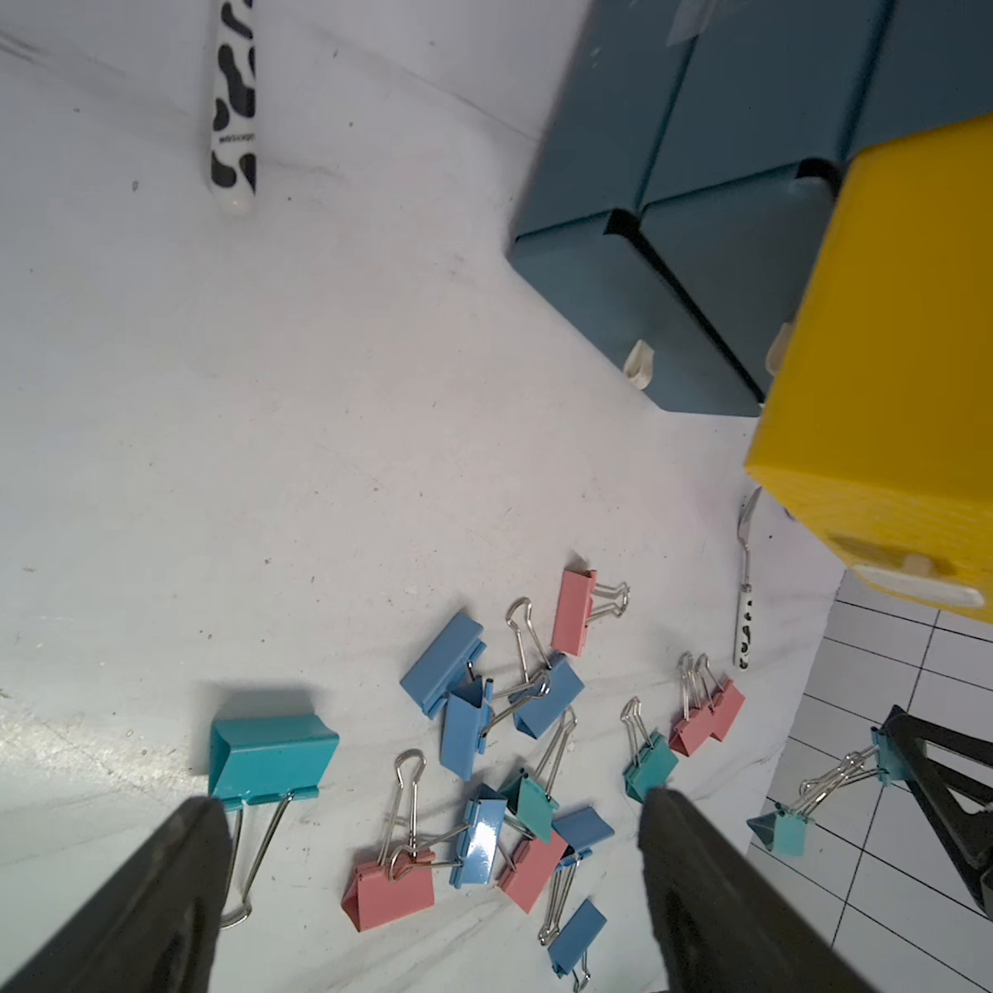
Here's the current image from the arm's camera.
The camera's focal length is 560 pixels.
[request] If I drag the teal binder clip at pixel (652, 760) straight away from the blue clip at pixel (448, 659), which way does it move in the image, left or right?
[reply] right
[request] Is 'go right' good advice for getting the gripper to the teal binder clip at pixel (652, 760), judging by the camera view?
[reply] yes
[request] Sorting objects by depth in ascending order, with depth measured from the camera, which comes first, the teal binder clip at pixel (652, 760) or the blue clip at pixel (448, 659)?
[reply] the blue clip
